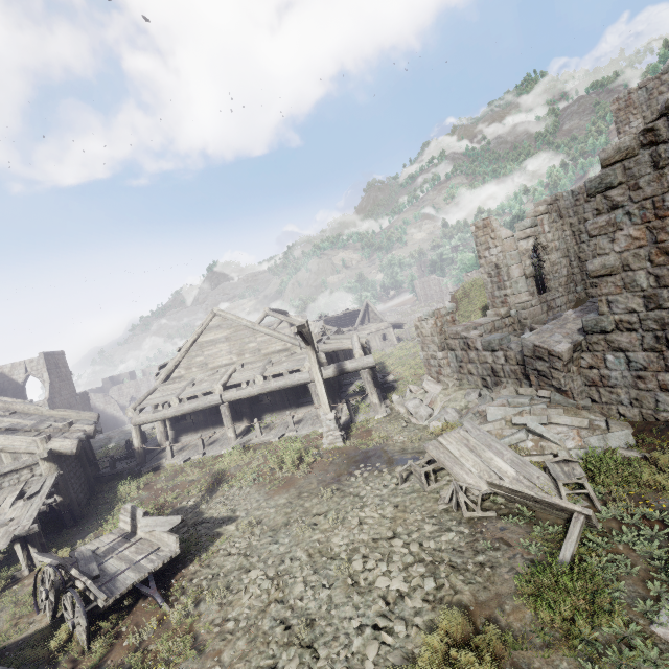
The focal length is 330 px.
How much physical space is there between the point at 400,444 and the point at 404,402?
12.0 ft

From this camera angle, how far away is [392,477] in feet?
30.5

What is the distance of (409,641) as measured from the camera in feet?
15.6

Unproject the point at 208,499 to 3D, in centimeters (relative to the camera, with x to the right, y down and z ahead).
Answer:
(-406, 531, 1079)

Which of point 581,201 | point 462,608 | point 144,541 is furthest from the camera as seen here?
point 581,201

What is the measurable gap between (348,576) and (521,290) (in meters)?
13.9

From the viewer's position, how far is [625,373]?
323 inches

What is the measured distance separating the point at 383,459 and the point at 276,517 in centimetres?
359

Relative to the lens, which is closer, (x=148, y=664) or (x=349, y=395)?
(x=148, y=664)

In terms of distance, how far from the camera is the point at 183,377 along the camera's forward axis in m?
17.9

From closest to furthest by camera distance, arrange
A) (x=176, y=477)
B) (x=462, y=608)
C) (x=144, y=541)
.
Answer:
(x=462, y=608)
(x=144, y=541)
(x=176, y=477)

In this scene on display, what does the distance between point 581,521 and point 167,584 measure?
8317 mm

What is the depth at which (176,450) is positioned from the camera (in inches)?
643

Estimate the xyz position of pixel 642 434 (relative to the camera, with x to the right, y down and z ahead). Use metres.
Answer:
(7.06, 2.29, 7.68)

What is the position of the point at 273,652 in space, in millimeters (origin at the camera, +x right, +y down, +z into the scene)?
(-938, 4884, 5133)

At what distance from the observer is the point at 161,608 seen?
21.5ft

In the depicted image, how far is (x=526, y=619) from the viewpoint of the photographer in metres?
4.66

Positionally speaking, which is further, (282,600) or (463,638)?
(282,600)

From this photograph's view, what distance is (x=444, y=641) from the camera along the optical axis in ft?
14.7

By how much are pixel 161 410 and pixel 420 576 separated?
13.7m

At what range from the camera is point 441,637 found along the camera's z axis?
4.54 m

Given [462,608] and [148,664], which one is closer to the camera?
[462,608]

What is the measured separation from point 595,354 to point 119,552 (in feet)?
41.8
